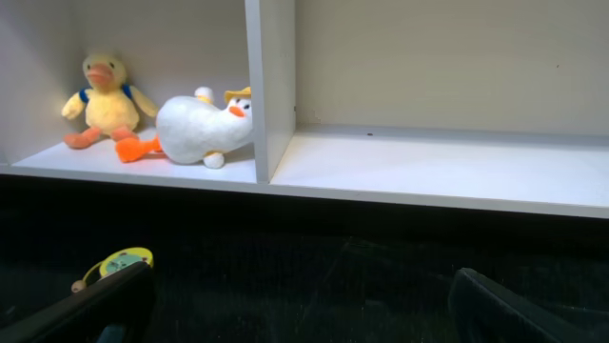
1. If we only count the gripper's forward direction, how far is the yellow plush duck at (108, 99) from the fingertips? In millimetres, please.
~336 mm.
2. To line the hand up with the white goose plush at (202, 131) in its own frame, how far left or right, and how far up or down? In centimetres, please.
Left 11.3 cm and down 4.5 cm.
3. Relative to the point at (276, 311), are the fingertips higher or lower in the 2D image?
Higher.
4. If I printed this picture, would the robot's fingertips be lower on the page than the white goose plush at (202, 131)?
Yes.
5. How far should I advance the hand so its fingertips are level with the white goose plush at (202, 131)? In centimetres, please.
~24.2 cm.
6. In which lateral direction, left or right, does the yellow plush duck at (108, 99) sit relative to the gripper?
Left.
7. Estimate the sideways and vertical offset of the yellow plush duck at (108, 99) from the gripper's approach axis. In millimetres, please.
Left 268 mm and down 35 mm.
